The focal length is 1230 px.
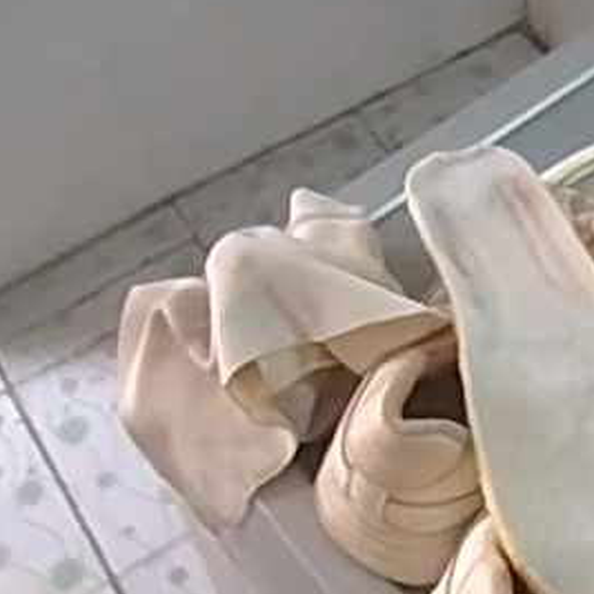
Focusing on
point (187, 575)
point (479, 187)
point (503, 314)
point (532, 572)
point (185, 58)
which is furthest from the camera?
point (185, 58)

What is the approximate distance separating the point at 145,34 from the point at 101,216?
263 mm

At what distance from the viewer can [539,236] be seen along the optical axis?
542mm

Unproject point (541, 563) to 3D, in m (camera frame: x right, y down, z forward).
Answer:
(0.087, 0.095, 0.437)

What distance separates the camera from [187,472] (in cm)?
58.1

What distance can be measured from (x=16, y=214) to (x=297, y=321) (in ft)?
4.00

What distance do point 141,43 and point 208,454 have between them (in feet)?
3.84

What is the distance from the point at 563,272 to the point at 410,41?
1.30m

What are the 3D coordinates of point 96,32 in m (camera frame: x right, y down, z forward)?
(-0.259, -0.345, 1.619)

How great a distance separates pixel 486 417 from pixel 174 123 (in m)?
1.32

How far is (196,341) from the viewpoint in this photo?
58.1cm

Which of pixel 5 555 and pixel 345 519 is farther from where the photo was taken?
pixel 5 555

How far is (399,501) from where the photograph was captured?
19.35 inches

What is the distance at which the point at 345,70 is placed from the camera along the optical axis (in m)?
1.75

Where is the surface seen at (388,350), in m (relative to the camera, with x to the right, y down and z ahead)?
(0.039, 0.023, 0.529)

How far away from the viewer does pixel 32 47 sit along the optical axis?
61.94 inches

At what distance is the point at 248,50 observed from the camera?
1.71 metres

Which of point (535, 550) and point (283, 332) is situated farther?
point (283, 332)

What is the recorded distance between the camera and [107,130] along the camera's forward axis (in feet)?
5.57

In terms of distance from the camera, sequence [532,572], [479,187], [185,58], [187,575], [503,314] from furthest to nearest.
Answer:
[185,58], [187,575], [479,187], [503,314], [532,572]

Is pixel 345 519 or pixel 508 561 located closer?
pixel 508 561

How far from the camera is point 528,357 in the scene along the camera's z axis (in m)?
0.49

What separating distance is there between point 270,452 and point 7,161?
1.16m
